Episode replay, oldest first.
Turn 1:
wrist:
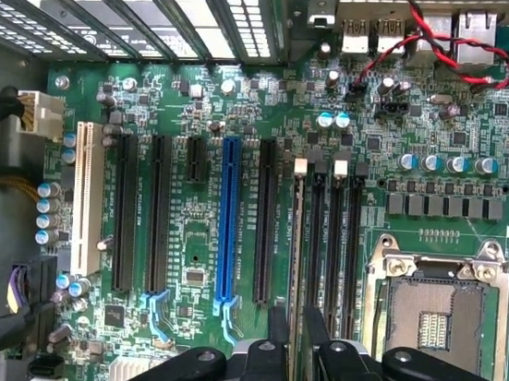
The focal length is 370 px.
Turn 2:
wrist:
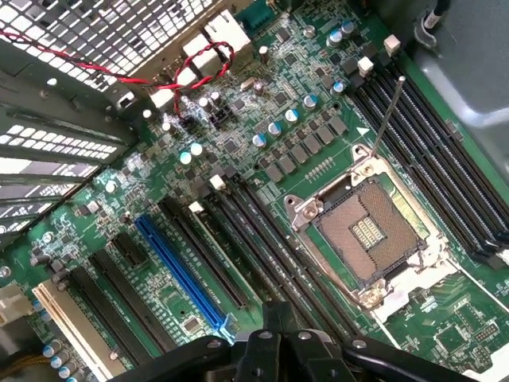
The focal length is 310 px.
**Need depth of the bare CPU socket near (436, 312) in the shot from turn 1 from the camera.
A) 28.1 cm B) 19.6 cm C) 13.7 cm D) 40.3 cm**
B)

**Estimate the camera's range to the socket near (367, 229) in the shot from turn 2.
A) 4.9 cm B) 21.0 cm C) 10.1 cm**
B)

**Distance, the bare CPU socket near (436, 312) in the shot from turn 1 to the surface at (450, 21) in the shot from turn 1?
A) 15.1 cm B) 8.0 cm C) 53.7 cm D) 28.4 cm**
A)

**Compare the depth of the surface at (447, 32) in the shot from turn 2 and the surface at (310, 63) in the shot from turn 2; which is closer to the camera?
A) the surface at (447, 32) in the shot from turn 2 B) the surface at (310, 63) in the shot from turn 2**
A)

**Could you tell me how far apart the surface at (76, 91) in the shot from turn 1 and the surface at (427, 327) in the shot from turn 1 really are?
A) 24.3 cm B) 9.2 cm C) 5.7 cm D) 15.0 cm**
A)

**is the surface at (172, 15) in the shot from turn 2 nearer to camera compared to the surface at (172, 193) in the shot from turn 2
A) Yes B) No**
A)

